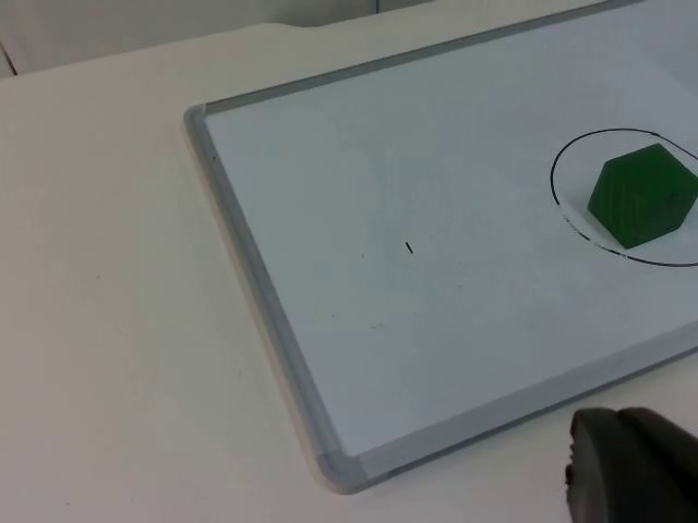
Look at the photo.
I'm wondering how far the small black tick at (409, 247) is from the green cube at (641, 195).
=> 16.6 centimetres
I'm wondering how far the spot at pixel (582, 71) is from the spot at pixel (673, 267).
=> 24.8 centimetres
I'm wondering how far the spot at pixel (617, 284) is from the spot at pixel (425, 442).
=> 18.8 centimetres
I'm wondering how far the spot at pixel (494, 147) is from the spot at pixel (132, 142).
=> 31.6 centimetres
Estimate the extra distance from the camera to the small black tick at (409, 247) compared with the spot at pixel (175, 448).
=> 9.8 centimetres
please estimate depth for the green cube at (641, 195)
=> 47.1 centimetres
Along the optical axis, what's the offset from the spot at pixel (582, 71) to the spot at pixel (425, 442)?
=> -24.2 centimetres
